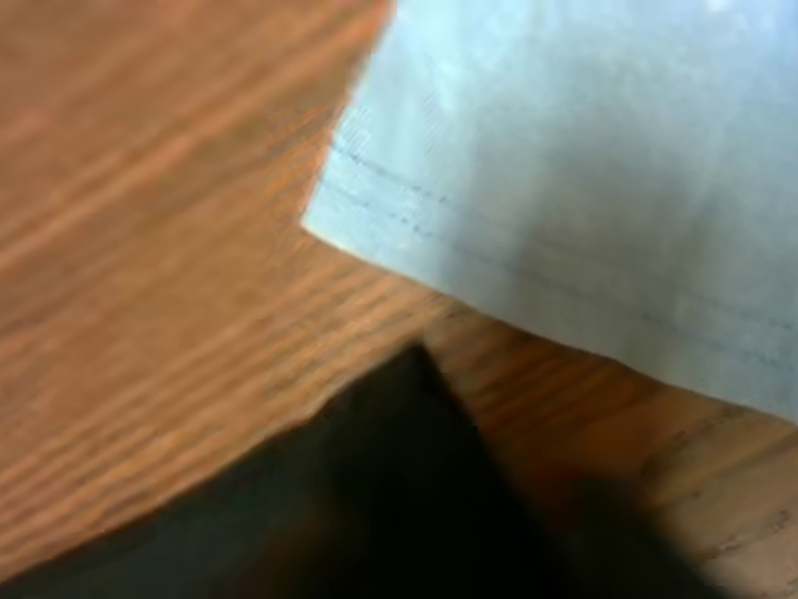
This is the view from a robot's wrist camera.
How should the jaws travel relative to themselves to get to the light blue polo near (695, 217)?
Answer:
Approximately 3.8 centimetres to the right, 4.6 centimetres up and 1.6 centimetres forward.
